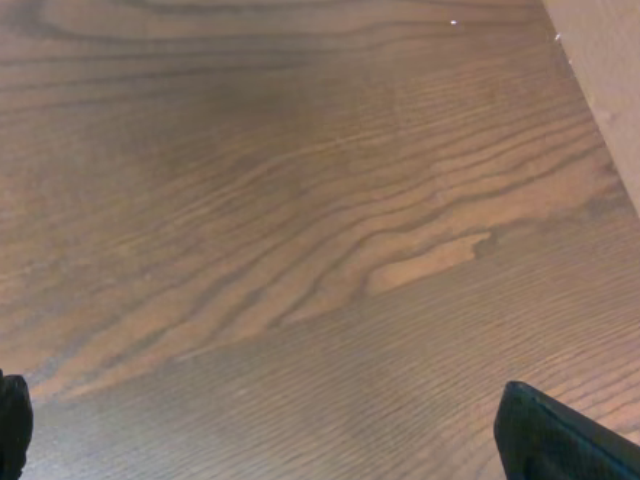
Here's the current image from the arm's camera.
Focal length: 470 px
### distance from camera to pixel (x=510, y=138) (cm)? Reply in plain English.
The range from the camera to pixel (x=510, y=138) is 44.2 centimetres.

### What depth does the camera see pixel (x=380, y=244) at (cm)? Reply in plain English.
Pixel (x=380, y=244) has a depth from the camera of 37.6 centimetres.

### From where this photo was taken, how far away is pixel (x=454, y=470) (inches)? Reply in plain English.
The z-distance from the camera to pixel (x=454, y=470) is 14.0 inches.

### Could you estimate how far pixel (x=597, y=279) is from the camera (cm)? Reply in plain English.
Along the camera's viewing axis, pixel (x=597, y=279) is 43.8 centimetres out.

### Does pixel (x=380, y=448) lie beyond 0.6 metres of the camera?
no

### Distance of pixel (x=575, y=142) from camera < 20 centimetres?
no

